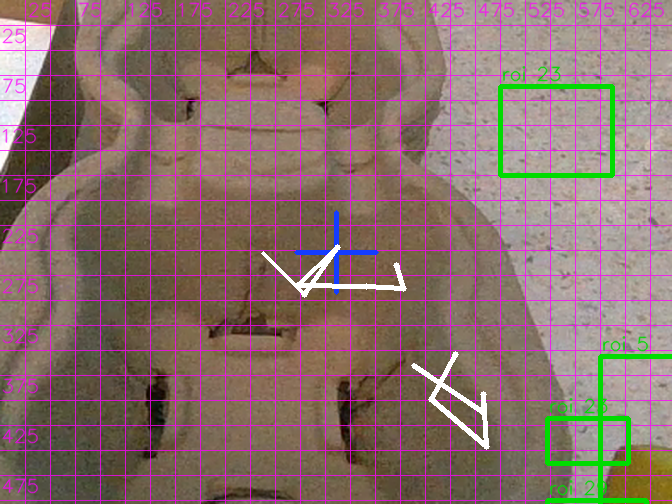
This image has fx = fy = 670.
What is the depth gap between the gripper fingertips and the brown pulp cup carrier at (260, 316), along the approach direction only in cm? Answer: 7.1
